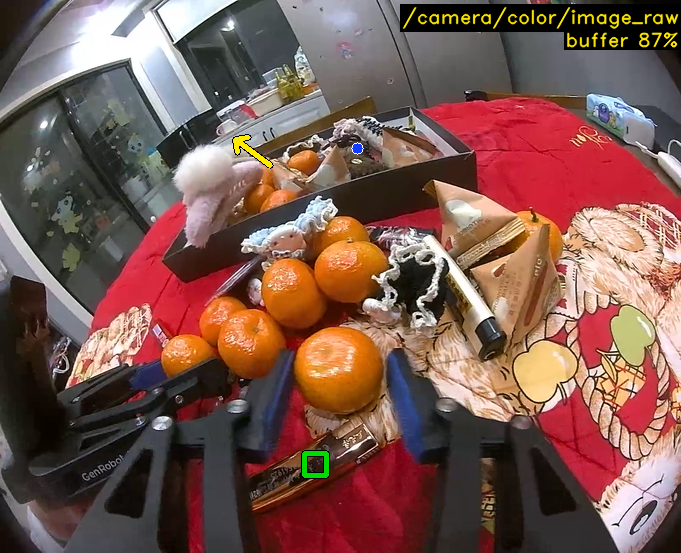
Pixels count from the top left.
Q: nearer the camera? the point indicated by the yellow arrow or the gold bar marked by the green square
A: The gold bar marked by the green square, by the look of it.
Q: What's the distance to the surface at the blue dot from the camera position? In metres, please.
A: The camera is 0.234 meters from the surface at the blue dot.
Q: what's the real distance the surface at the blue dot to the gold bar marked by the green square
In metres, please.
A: About 0.257 meters, straight-line.
